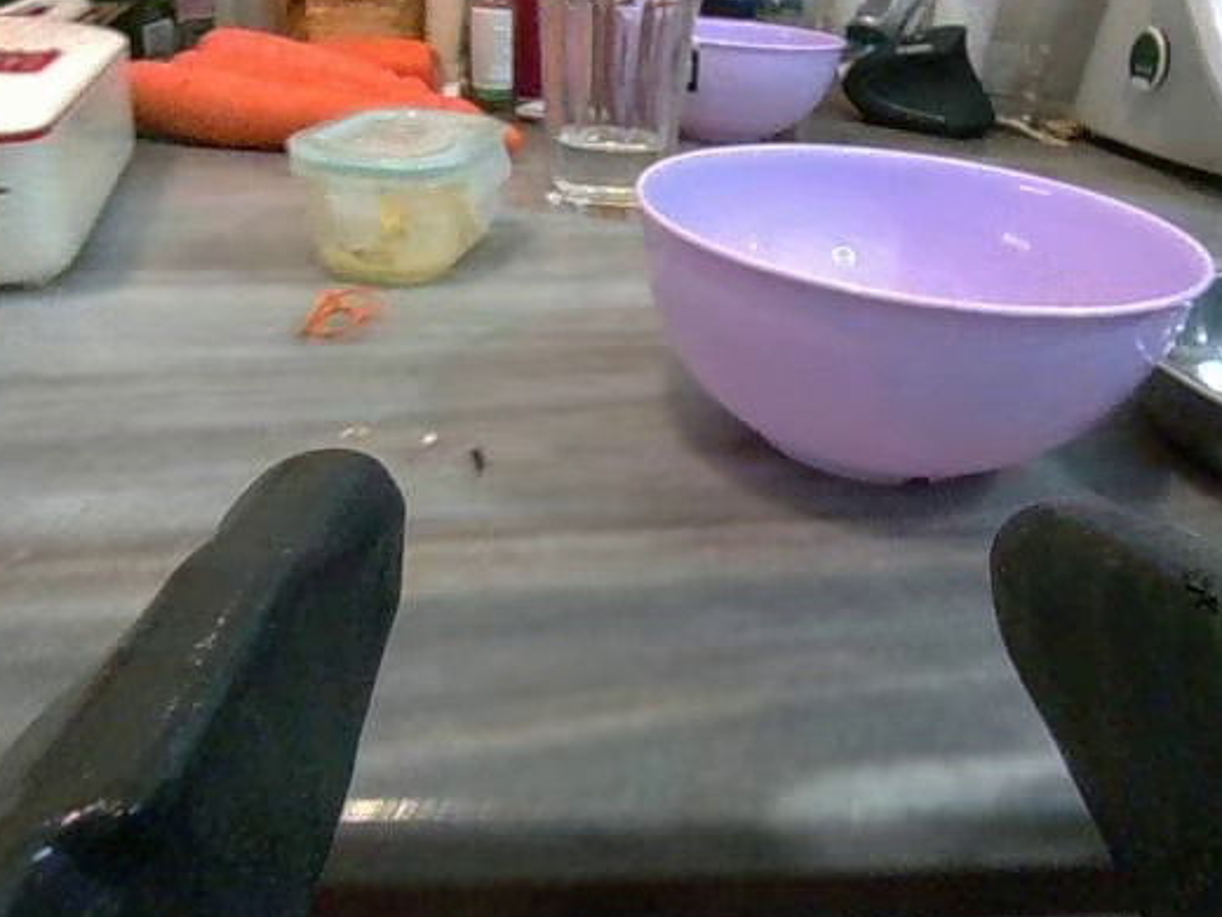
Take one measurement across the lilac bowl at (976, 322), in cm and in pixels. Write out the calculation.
Real span ≈ 11.7 cm
Edges: (654, 296), (1171, 339)
Apparent span = √((1171 − 654)² + (339 − 296)²) = 519 px
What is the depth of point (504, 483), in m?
0.233
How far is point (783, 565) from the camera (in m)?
0.213
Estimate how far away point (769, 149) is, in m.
0.290
